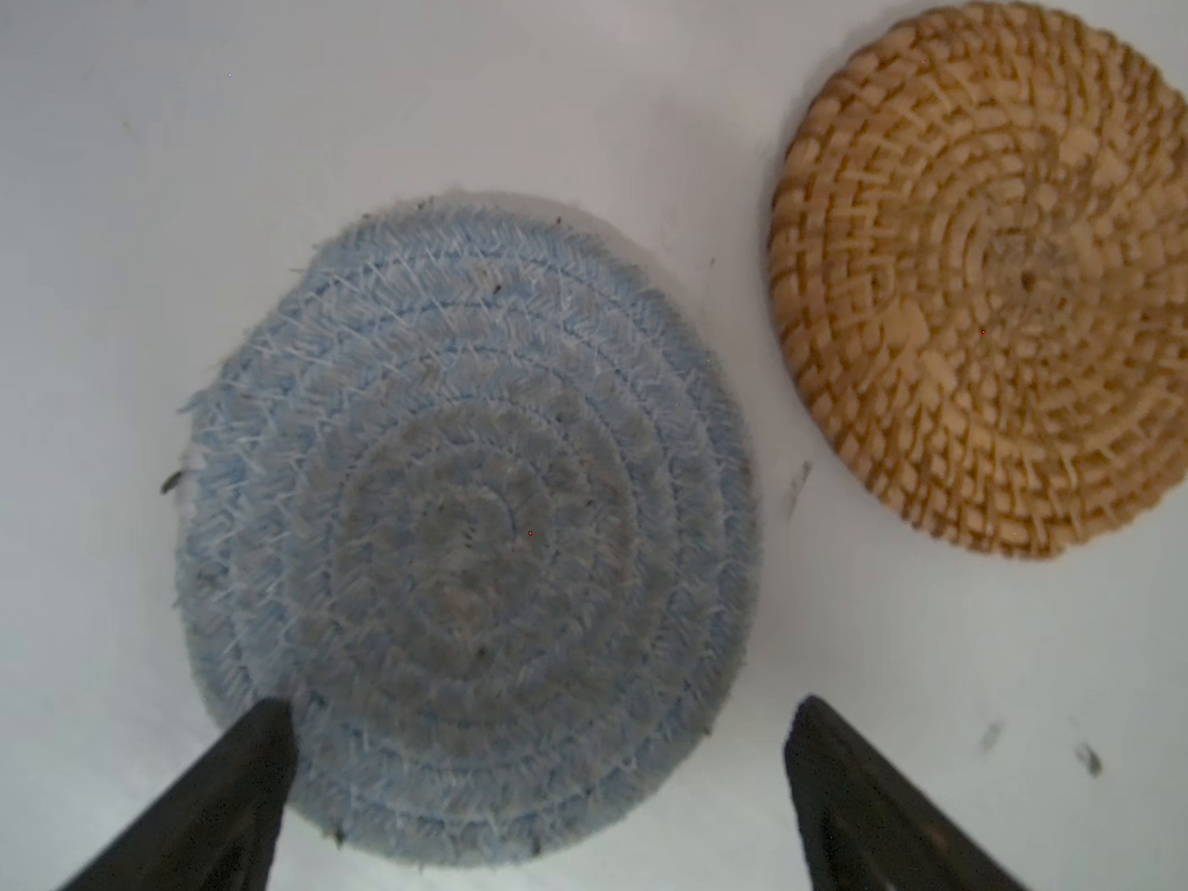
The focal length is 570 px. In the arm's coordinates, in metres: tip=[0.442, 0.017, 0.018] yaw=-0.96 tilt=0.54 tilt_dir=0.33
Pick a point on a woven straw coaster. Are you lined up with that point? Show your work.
Woven straw coaster: pixel (1009, 283)
Where the gripper would land: (534, 711)
Gap right in the image: about 0.094 m
Gap up in the image: about 0.071 m
Image right, in the arm's axes = (cos(yaw), sin(yaw)) = (cos(-0.96), sin(-0.96)) = (0.574, -0.819)
Image up, in the arm's axes = (-sin(yaw), cos(yaw)) = (0.819, 0.574)
Move = gap right * image right + gap up * image up = 0.094 * (0.574, -0.819) + 0.071 * (0.819, 0.574) = (0.112, -0.036) m
Target = tip + move = (0.442, 0.017) + (0.112, -0.036) = (0.554, -0.019) m
Distance to move = sqrt(0.112^2 + (-0.036)^2) = 0.118 m
Lined up (within 0.02 m)? 0.118 >= 0.02, so no
